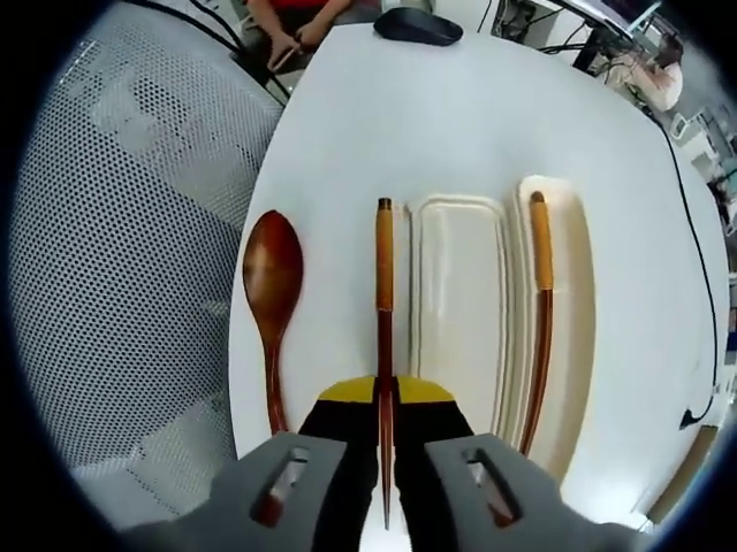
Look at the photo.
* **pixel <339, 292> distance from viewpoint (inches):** 5
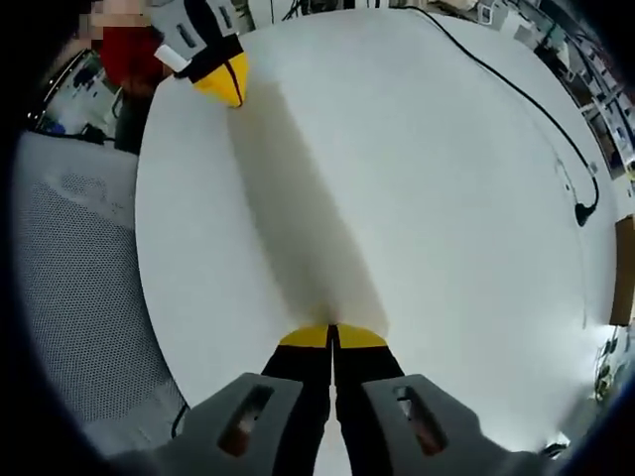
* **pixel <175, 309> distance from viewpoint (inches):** 6
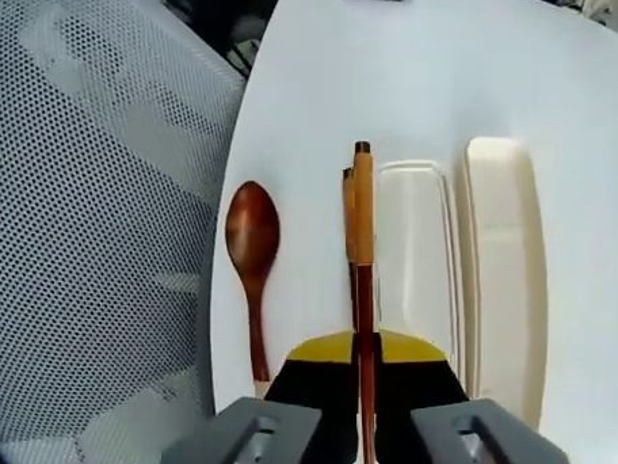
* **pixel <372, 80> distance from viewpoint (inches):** 8
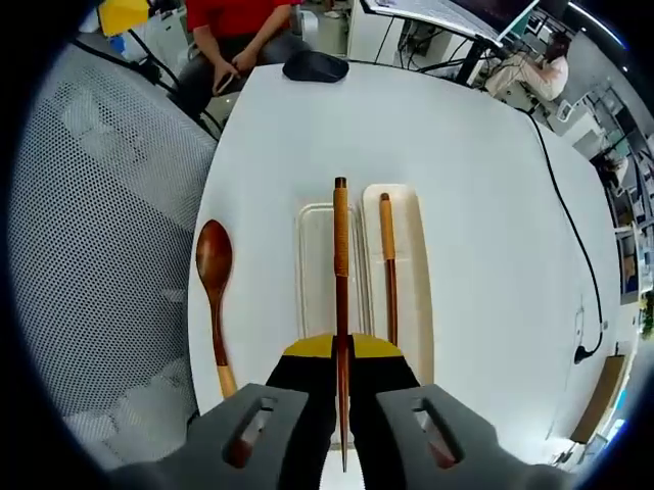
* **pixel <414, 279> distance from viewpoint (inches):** 7
